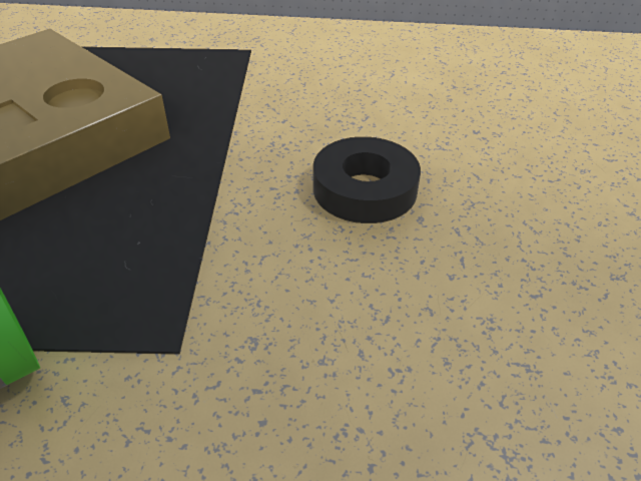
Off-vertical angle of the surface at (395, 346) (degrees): 90
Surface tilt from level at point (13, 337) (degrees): 69
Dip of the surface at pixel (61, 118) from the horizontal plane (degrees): 0
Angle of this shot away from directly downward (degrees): 47
